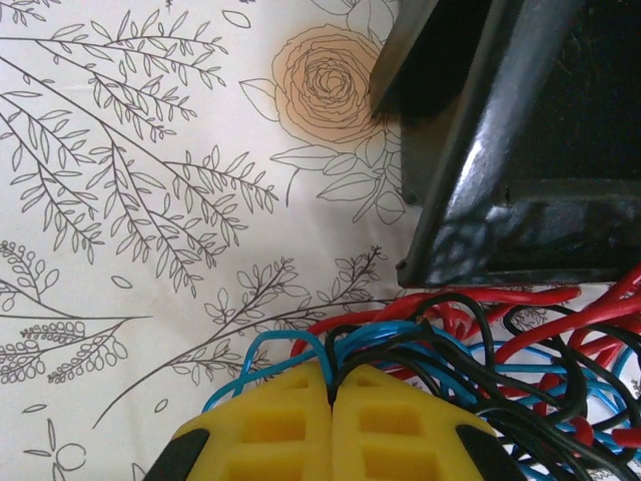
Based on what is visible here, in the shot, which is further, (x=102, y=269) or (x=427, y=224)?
(x=102, y=269)

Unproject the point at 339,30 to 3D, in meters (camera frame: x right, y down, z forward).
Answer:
(0.005, -0.067, 0.122)

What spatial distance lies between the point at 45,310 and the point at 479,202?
107 millimetres

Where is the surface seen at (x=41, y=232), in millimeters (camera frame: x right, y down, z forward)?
(-75, -2, 102)

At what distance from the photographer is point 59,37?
110mm

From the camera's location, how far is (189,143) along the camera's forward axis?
111mm

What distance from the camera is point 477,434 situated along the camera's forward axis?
61 mm

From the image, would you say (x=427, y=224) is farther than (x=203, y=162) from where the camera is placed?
No

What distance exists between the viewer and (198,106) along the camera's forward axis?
0.370ft

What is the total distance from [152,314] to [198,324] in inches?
0.48

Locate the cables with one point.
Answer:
(481, 336)

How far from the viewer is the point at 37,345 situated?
98 millimetres

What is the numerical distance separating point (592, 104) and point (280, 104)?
0.103 metres

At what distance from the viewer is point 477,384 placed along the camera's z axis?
84mm

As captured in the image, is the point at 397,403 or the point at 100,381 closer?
the point at 397,403

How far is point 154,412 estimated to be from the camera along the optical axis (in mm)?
100

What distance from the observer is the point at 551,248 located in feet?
0.276

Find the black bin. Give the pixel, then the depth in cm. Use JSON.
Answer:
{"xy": [501, 150], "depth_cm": 6.3}
